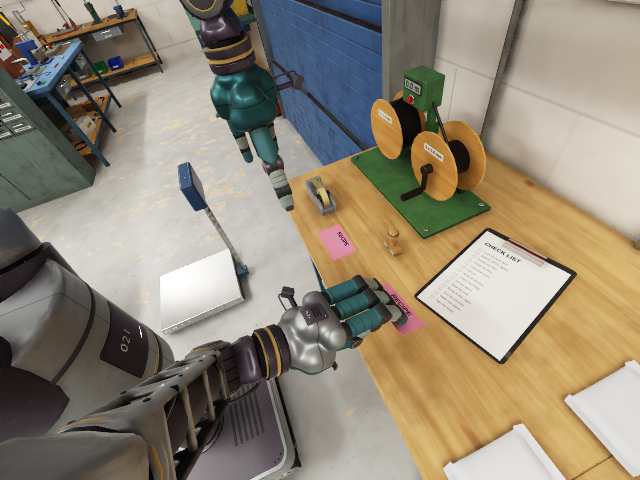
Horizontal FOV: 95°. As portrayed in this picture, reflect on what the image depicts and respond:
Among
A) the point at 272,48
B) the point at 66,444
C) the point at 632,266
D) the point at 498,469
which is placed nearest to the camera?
the point at 66,444

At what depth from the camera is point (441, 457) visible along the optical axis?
0.526 meters

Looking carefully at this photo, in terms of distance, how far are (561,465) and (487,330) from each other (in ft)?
0.788

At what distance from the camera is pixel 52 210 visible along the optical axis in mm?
3016

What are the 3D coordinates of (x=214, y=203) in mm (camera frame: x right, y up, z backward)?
(-943, 326, -2627)

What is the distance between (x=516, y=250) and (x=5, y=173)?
13.589 feet

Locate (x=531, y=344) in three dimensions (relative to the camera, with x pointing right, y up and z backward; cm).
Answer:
(44.7, -22.1, -62.1)

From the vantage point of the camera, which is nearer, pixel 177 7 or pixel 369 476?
pixel 369 476

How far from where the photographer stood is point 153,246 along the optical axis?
238.9cm

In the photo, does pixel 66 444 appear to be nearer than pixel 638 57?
Yes

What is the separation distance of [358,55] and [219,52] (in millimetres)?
1121

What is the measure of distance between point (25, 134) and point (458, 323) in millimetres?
3799

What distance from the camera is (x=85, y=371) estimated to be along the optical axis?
1.870ft

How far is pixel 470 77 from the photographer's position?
1.002 m

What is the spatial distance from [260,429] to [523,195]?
1.253m

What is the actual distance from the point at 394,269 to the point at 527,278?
1.028 feet

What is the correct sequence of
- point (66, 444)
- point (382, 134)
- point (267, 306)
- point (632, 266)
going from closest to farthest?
point (66, 444)
point (632, 266)
point (382, 134)
point (267, 306)

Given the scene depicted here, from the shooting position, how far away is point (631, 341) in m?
0.594

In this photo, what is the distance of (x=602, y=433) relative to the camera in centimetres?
50.6

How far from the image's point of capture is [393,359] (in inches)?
25.53

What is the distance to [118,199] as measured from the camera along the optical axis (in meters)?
2.940

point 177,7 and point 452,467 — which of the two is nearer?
point 452,467

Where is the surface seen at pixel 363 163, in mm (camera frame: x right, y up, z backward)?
(165, 290, -1112)
